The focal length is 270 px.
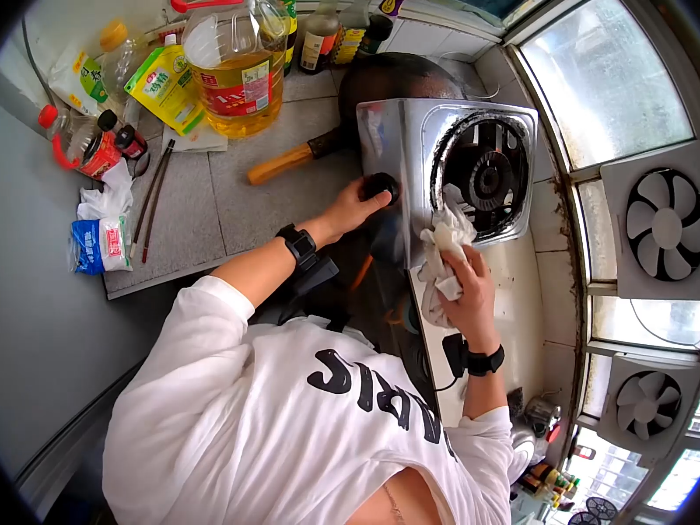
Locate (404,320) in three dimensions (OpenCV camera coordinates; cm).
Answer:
(13.9, 14.9, 67.0)

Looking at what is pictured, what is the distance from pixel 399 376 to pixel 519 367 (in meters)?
0.828

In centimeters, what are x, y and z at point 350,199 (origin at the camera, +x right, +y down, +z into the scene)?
(0.1, -9.5, 39.7)

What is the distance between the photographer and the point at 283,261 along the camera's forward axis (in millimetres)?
356

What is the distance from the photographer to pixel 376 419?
0.212 metres

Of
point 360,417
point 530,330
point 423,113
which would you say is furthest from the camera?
point 530,330

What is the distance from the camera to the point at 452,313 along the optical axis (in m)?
0.360

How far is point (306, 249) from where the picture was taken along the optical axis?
36.2 cm

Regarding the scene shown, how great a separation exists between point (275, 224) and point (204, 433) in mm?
397

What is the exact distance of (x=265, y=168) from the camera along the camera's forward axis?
1.438 feet

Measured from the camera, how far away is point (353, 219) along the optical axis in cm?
38.8

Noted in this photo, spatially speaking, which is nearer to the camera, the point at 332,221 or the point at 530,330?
the point at 332,221

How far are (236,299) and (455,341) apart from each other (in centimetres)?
31.5

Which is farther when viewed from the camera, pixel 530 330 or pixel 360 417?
pixel 530 330

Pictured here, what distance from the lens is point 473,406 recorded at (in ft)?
1.074

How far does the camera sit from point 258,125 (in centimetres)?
46.9

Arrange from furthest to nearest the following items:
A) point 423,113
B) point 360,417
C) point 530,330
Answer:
point 530,330 > point 423,113 > point 360,417

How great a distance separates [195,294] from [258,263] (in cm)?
10.5

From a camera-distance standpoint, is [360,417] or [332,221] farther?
[332,221]

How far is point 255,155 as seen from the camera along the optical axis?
1.524ft

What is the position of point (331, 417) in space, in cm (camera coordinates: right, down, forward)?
(-1.5, 12.4, 18.9)

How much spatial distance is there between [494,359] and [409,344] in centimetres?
43.0

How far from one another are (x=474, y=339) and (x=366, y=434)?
0.715 feet
